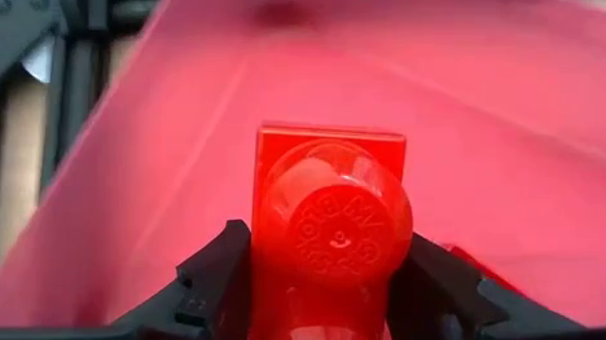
Of the two, the surface at (435, 78) and the surface at (474, 308), the farther is the surface at (435, 78).
The z-distance from the camera to the surface at (588, 194) is 17.4 centimeters.
As far as I can tell, the surface at (570, 242) is 17.0 centimeters from the camera.
